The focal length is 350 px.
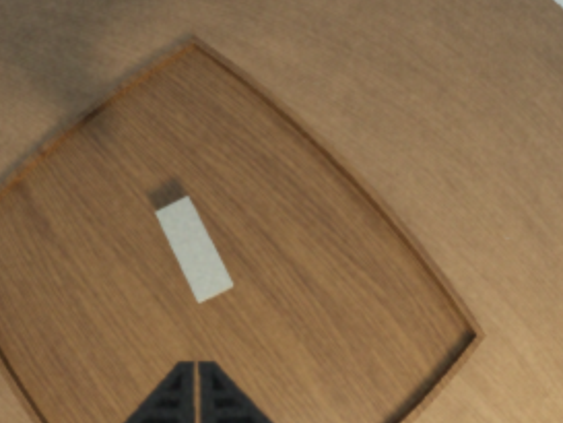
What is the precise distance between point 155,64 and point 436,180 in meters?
0.228

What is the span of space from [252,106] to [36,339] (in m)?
0.221

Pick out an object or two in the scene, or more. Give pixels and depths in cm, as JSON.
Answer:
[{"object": "tray", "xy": [285, 240], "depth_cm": 21.9}, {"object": "block", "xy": [194, 250], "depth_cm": 19.5}]

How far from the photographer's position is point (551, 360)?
22.6 centimetres

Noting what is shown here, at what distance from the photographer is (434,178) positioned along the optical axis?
0.842ft

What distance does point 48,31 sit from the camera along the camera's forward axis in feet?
0.889

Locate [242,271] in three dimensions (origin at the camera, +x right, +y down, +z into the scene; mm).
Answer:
(-23, 36, 209)

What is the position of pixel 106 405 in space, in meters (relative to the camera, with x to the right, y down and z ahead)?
(-0.102, 0.115, 0.168)

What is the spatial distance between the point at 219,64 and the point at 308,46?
81 mm

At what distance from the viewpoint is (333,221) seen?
0.228m

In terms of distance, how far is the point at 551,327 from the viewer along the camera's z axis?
0.235 meters

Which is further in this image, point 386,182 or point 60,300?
point 386,182

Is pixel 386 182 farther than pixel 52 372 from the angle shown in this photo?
Yes

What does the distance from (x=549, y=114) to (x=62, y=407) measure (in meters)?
0.531

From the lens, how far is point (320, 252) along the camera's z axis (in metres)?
0.220

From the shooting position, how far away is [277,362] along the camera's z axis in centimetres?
19.3

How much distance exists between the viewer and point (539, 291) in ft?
0.796
